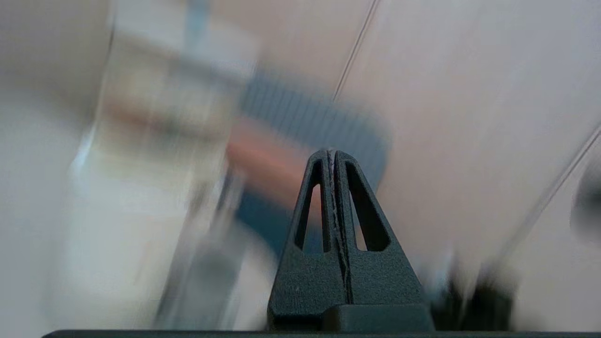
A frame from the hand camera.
| the point at x=314, y=98 z-depth | 4.6 feet |
| the point at x=261, y=229 camera distance | 5.1 feet |
| lens-to-point at x=466, y=218 distance | 4.1 feet |
| closer to camera (the point at x=433, y=244 vs the point at x=494, y=56) | The point at x=494, y=56 |
| the point at x=418, y=169 camera range | 4.3 feet |
| real distance the point at x=433, y=244 to the point at x=77, y=239 | 4.2 feet |
| the point at x=77, y=239 observed depth | 1.5 feet |
